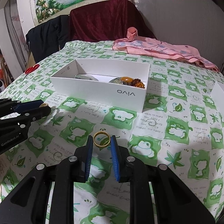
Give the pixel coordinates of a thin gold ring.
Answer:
(102,139)

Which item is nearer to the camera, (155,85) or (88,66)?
(155,85)

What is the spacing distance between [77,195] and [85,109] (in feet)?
0.436

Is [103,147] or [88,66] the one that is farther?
[88,66]

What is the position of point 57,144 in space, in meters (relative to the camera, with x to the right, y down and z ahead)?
(-0.077, 0.046, 0.131)

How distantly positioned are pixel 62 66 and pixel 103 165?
1.181ft

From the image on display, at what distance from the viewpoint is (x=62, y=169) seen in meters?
0.059

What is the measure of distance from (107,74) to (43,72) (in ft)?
0.876

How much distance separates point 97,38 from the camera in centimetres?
54.4

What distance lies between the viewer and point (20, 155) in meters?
0.111

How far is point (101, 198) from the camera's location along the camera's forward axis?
0.085 metres

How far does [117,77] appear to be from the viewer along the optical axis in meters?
0.239

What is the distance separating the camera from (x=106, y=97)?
16.7cm

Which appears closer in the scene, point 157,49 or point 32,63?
point 157,49

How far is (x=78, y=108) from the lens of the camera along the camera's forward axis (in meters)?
0.178

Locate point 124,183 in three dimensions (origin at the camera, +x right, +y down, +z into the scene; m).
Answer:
(0.016, 0.078, 0.098)

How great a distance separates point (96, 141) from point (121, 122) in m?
0.046

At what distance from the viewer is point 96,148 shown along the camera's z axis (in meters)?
0.129
